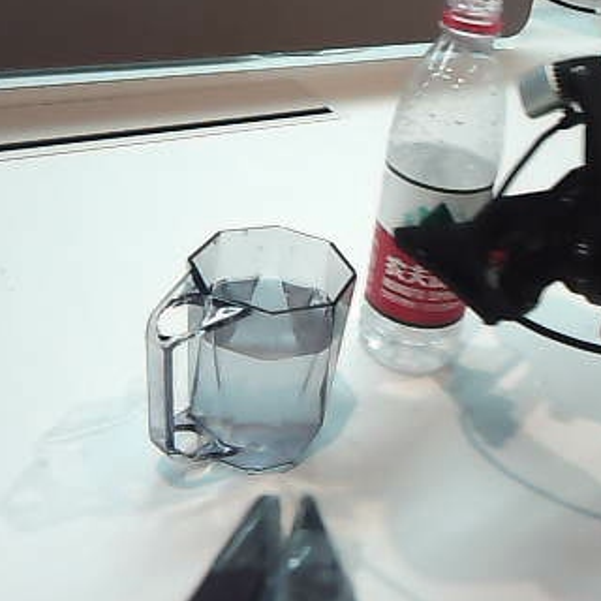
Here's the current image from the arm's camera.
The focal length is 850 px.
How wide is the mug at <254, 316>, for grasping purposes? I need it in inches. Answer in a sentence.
The real width of the mug at <254, 316> is roughly 3.6 in.
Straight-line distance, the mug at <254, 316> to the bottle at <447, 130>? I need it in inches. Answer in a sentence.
The distance from the mug at <254, 316> to the bottle at <447, 130> is 5.8 in.
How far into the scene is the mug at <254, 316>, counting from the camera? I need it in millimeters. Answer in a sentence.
The estimated depth of the mug at <254, 316> from the camera is 388 mm.
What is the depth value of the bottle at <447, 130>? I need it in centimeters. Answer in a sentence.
From the lens, the bottle at <447, 130> is about 45.8 cm away.
